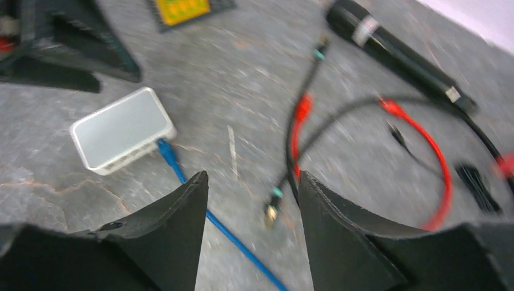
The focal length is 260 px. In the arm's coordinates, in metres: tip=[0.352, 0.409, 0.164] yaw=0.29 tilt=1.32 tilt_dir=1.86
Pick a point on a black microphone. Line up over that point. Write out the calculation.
Black microphone: at (394, 51)
Where the gripper would land: (251, 220)
Offset right in the image ~ 0.186 m
Offset up in the image ~ 0.211 m
Image right, in the arm's axes = (cos(yaw), sin(yaw)) = (cos(0.29), sin(0.29)) = (0.958, 0.286)
Image up, in the arm's axes = (-sin(yaw), cos(yaw)) = (-0.286, 0.958)
Move = offset right * image right + offset up * image up = 0.186 * (0.958, 0.286) + 0.211 * (-0.286, 0.958) = (0.118, 0.255) m
Target = tip + move = (0.352, 0.409) + (0.118, 0.255) = (0.470, 0.664) m
Distance to move = sqrt(0.118**2 + 0.255**2) = 0.281 m
Lined up before the move (within 0.02 m)? 0.281 >= 0.02, so no
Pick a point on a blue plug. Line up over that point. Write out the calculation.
Blue plug: at (164, 148)
Where the gripper would land: (251, 220)
Offset right in the image ~ -0.102 m
Offset up in the image ~ 0.078 m
Image right, in the arm's axes = (cos(yaw), sin(yaw)) = (cos(0.29), sin(0.29)) = (0.958, 0.286)
Image up, in the arm's axes = (-sin(yaw), cos(yaw)) = (-0.286, 0.958)
Move = offset right * image right + offset up * image up = -0.102 * (0.958, 0.286) + 0.078 * (-0.286, 0.958) = (-0.120, 0.046) m
Target = tip + move = (0.352, 0.409) + (-0.120, 0.046) = (0.232, 0.455) m
Distance to move = sqrt((-0.120)**2 + 0.046**2) = 0.129 m
Lined up before the move (within 0.02 m)? 0.129 >= 0.02, so no
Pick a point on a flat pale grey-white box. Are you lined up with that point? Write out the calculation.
Flat pale grey-white box: at (120, 129)
Where the gripper would land: (251, 220)
Offset right in the image ~ -0.153 m
Offset up in the image ~ 0.098 m
Image right, in the arm's axes = (cos(yaw), sin(yaw)) = (cos(0.29), sin(0.29)) = (0.958, 0.286)
Image up, in the arm's axes = (-sin(yaw), cos(yaw)) = (-0.286, 0.958)
Move = offset right * image right + offset up * image up = -0.153 * (0.958, 0.286) + 0.098 * (-0.286, 0.958) = (-0.175, 0.050) m
Target = tip + move = (0.352, 0.409) + (-0.175, 0.050) = (0.177, 0.459) m
Distance to move = sqrt((-0.175)**2 + 0.050**2) = 0.182 m
Lined up (within 0.02 m)? 0.182 >= 0.02, so no
